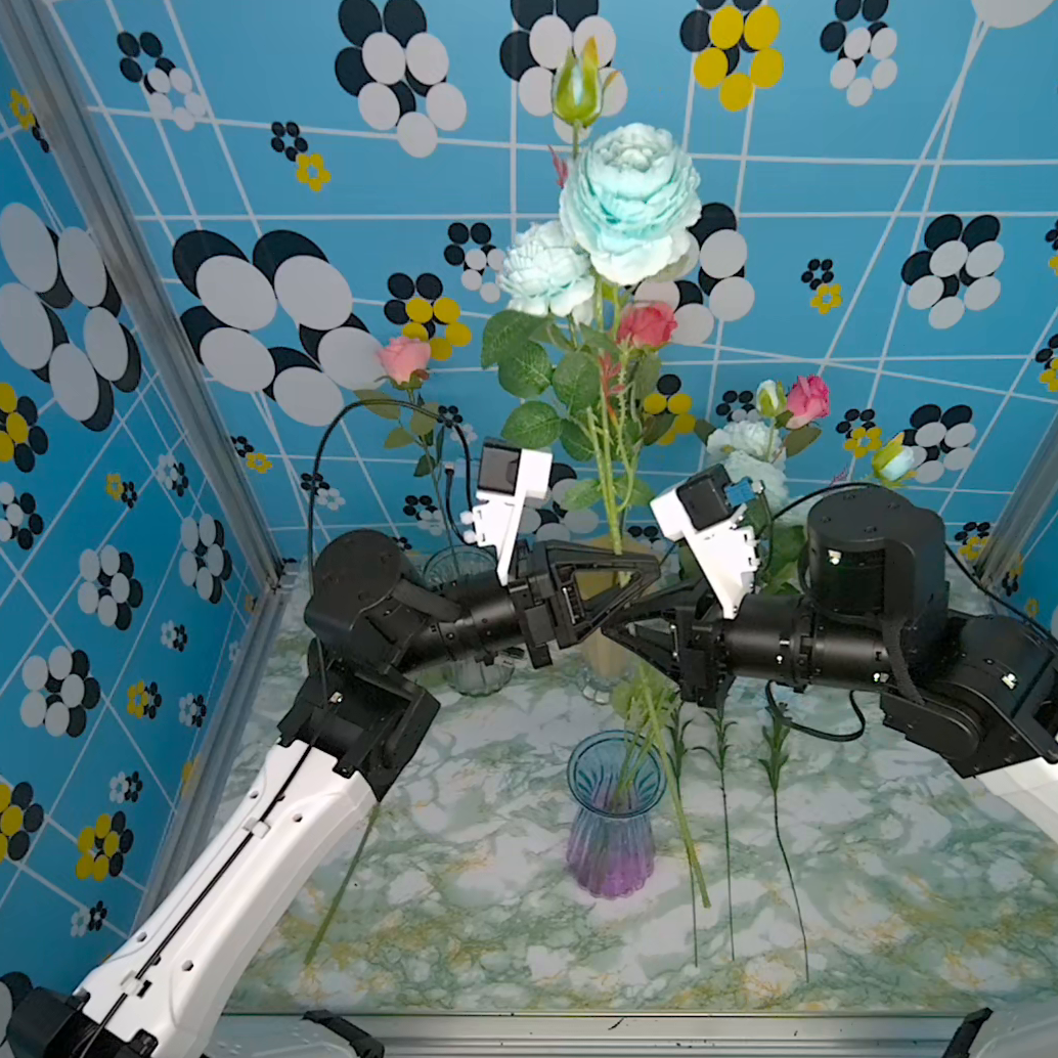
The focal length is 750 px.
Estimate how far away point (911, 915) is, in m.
0.88
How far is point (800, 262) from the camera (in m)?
0.90
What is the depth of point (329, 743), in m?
0.48
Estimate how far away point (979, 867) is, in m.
0.91
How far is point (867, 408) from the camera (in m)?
1.05
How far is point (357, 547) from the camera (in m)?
0.46
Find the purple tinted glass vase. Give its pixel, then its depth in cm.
(612, 851), 91.0 cm
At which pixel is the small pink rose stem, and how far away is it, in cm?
(808, 398), 78.8 cm
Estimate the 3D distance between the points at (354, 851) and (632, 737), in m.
0.40
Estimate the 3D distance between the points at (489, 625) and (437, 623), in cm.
3.6
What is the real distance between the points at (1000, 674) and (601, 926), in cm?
59.1
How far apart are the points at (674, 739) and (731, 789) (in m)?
0.10
